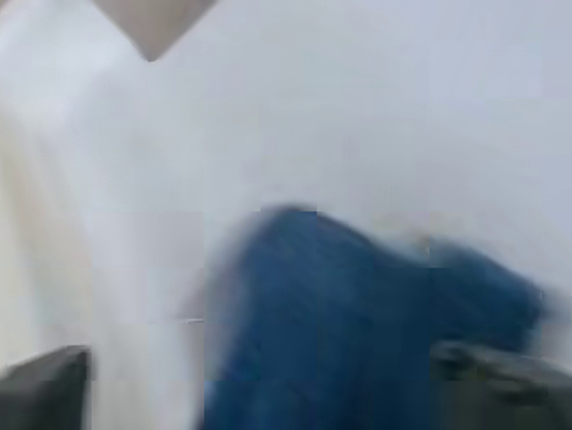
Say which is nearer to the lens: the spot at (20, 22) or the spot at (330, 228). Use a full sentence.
Of the two, the spot at (20, 22) and the spot at (330, 228), the one nearest the camera is the spot at (330, 228).

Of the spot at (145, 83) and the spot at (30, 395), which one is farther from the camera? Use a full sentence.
In this photo, of the spot at (30, 395) and the spot at (145, 83), the more distant one is the spot at (145, 83).

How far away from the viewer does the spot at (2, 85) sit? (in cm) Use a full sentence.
The z-distance from the camera to the spot at (2, 85) is 27.5 cm.

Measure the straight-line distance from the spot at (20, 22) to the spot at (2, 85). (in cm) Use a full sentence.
The spot at (20, 22) and the spot at (2, 85) are 2.6 cm apart.

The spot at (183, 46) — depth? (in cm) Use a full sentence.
The photo places the spot at (183, 46) at a depth of 30.0 cm.

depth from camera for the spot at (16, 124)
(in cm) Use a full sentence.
Looking through the camera, the spot at (16, 124) is about 26.9 cm away.

